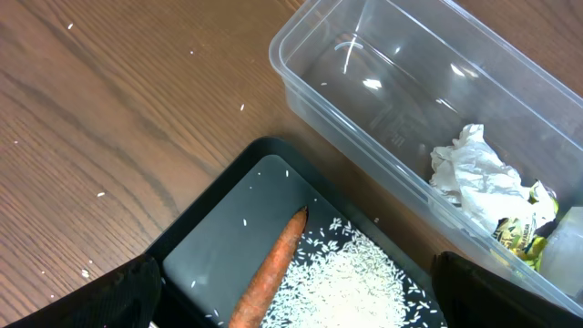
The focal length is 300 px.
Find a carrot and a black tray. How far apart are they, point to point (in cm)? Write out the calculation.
Carrot: at (256, 300), depth ≈ 26.2 cm
Black tray: at (211, 254), depth ≈ 28.7 cm
Difference across the image ≈ 5.7 cm
Depth difference = 28.7 − 26.2 = 2.5 cm
Total distance = √(difference across the image² + depth difference²) = √(5.7² + 2.5²) = 6.2 cm
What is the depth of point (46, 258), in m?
0.286
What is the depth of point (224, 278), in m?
0.285
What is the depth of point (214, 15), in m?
0.326
